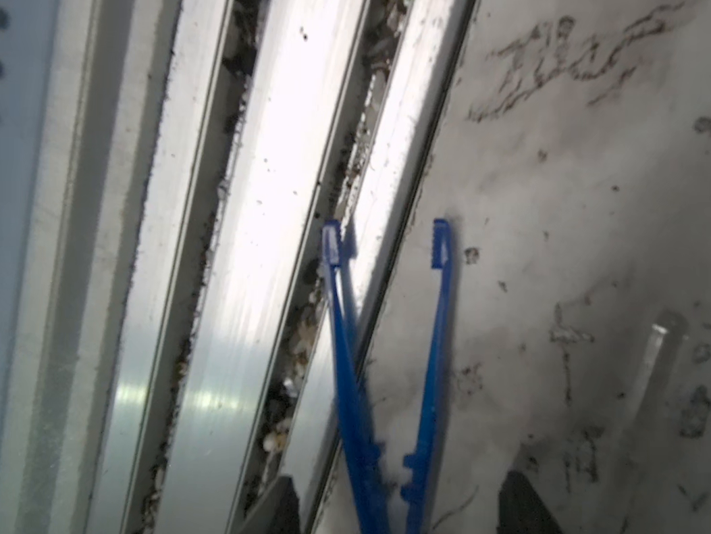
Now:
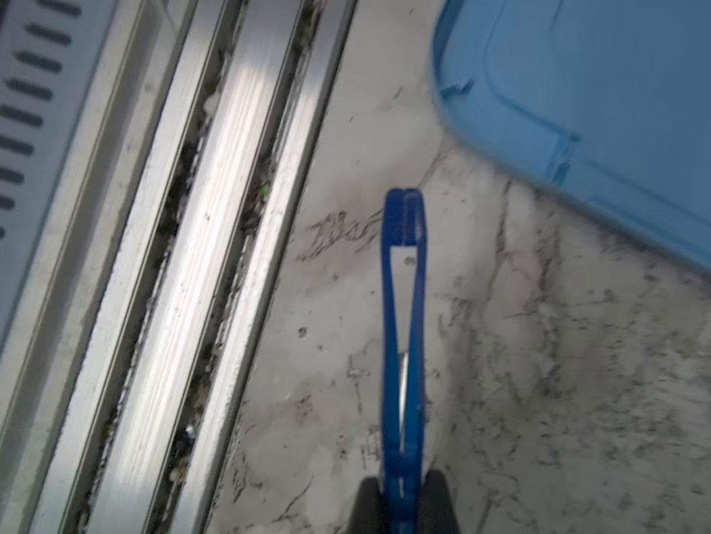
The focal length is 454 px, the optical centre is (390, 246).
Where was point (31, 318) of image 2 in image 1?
[55, 205]
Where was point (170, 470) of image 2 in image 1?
[264, 434]
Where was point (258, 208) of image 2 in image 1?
[393, 20]
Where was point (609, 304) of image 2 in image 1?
out of view
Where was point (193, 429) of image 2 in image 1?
[294, 384]
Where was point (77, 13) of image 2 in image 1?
out of view
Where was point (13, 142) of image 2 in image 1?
out of view
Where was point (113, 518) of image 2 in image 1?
[192, 491]
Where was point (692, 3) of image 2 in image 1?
out of view
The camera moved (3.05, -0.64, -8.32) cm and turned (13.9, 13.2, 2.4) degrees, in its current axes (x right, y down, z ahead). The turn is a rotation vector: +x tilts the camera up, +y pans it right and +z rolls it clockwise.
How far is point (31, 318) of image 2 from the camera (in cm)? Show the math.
In image 1: (55, 205)
Lens distortion: small
Corrected for the turn = (55, 205) rotated by (-13.9, -13.2, -2.4) degrees = (-150, 340)
Shift in x = -150 - 31 = -181 px
Pixels from centre = -150 - 390 = -540 px
Depth = (focal length * move right - pixels from centre * move ahead) / shift = (454 * 3.05 - (-540) * (-8.32)) / (-181) = (1384.7 - 4492.8) / (-181) = -3108.1 / (-181) = 17.2 cm
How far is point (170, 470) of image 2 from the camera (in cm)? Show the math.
In image 1: (264, 434)
Lens distortion: small, but non-square pixels can throw off triangulation
Depth: about 17.5 cm
